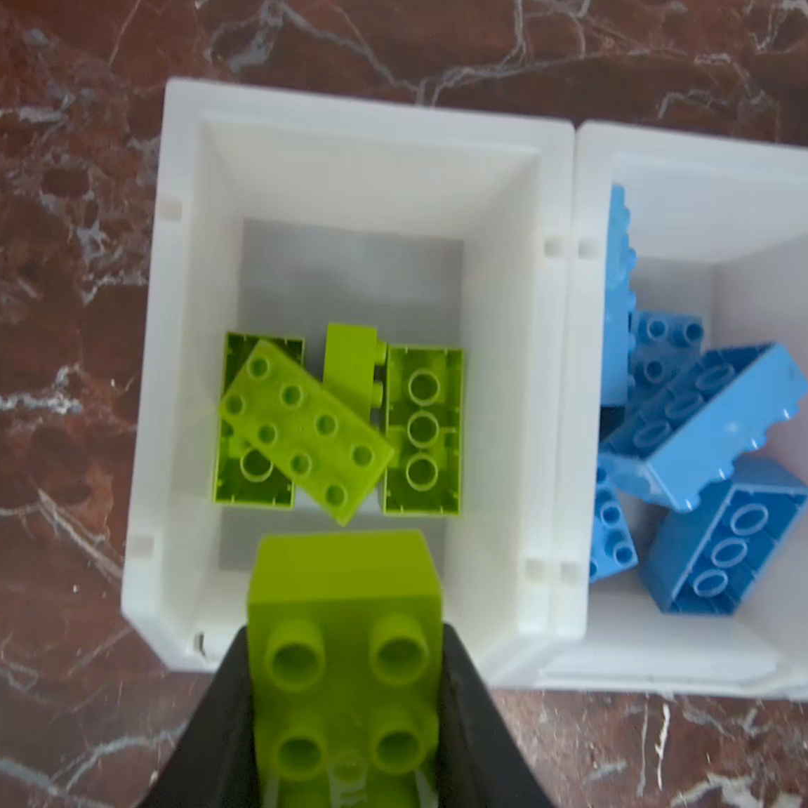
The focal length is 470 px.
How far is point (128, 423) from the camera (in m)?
0.21
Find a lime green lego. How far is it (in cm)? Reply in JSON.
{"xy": [423, 373], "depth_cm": 19.3}
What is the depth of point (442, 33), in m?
0.22
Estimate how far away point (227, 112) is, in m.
0.14
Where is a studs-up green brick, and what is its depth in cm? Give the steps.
Location: (344, 592)
Edge pixels: (250, 669), (441, 669)
Size in pixels = 441 − 250 = 191 px
True size ≈ 3.1 cm
Distance = focal length × true size ÷ size in pixels = 470 × 3.1 ÷ 191 = 7.6 cm
